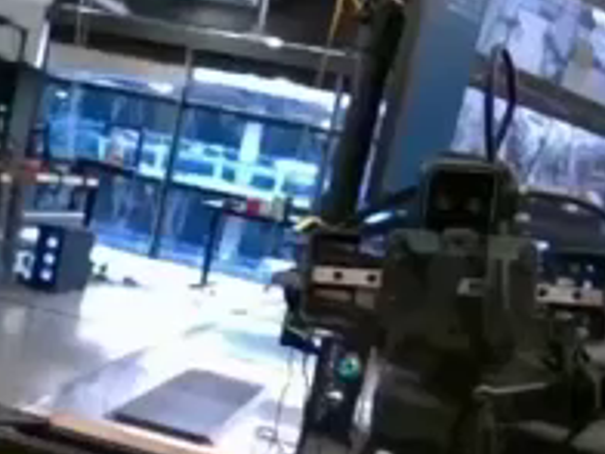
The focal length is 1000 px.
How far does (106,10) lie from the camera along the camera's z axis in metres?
5.668

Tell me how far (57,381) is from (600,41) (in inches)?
125.24

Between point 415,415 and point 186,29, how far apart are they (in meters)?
5.113

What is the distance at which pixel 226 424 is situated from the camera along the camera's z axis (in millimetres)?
4095

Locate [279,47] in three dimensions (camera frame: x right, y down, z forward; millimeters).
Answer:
(-151, -957, 5632)

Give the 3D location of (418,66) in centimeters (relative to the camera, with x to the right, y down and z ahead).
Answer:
(13.5, -19.2, 128.6)

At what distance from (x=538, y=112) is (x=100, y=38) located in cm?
455.6

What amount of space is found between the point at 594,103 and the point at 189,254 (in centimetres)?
424.6

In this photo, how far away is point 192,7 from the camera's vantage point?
574.8 cm

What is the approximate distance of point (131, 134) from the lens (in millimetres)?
5660

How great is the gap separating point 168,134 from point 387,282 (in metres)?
5.132

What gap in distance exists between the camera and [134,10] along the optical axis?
5.721 m

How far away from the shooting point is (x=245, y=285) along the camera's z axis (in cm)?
558.9

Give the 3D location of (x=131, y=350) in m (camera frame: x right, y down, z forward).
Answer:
(-0.882, 0.631, 5.013)

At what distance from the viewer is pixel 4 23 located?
5485 millimetres

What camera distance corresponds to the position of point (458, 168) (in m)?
0.651

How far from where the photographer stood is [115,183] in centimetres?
563.7
